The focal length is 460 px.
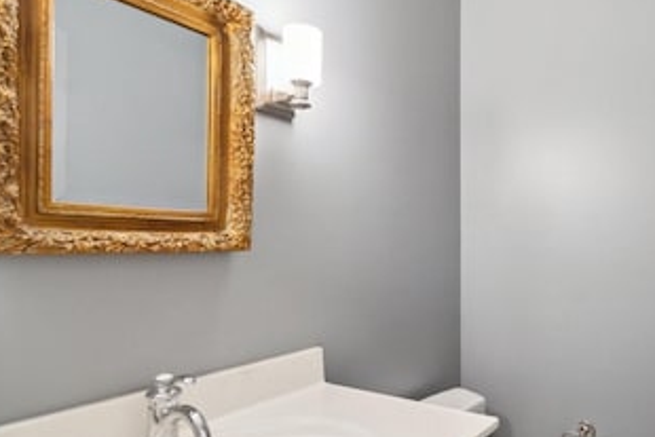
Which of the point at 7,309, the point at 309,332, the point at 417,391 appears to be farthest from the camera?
the point at 417,391

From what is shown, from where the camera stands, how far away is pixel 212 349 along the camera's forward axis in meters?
1.04

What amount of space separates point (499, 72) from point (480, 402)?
3.93 ft

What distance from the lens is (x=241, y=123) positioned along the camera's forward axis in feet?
3.56

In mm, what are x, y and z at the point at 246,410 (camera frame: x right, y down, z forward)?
(-154, 423, 1051)

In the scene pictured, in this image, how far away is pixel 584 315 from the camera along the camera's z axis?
1.35m

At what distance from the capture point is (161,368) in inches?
38.1

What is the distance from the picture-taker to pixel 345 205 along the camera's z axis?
132 cm

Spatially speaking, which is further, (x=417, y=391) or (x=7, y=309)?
(x=417, y=391)

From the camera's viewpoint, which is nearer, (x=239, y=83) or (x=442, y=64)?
(x=239, y=83)

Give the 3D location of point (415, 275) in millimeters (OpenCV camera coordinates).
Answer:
(318, 198, 1518)

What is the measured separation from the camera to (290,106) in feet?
3.80

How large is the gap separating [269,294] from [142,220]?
0.33m

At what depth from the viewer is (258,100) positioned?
115 centimetres

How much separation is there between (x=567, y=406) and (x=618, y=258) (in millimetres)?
536

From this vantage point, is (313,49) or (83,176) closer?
(83,176)

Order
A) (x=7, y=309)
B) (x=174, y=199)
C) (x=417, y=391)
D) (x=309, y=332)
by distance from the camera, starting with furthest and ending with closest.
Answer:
(x=417, y=391), (x=309, y=332), (x=174, y=199), (x=7, y=309)

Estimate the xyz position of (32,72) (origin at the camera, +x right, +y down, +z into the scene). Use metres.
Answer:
(-0.42, -0.22, 0.85)

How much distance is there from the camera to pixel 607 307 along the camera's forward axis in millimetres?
1295

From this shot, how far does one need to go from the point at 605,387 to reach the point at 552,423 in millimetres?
232

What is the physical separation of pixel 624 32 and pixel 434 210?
858mm

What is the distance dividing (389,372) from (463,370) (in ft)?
1.42

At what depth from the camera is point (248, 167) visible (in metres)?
1.09
